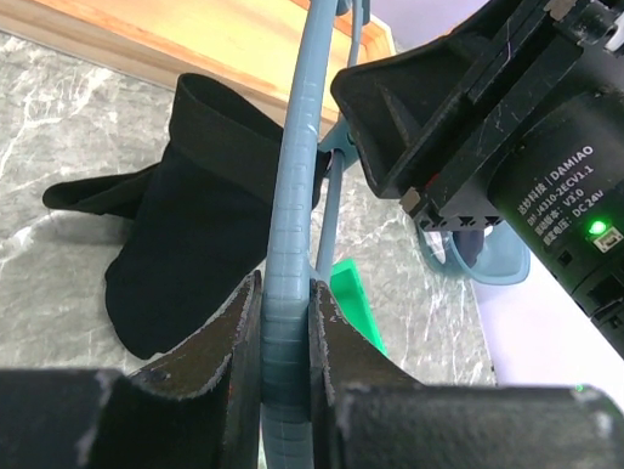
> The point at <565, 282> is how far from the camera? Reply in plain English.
Looking through the camera, the point at <565, 282> is about 153 mm away.
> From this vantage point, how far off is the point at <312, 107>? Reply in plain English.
As far as I can tell, the point at <312, 107> is 140 mm from the camera.
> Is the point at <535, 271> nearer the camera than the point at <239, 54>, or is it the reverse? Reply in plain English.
Looking at the point at <535, 271> and the point at <239, 54>, what sits nearer the lens is the point at <239, 54>.
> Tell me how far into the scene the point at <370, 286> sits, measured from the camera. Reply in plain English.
The point at <370, 286> has a depth from the camera of 640 mm.
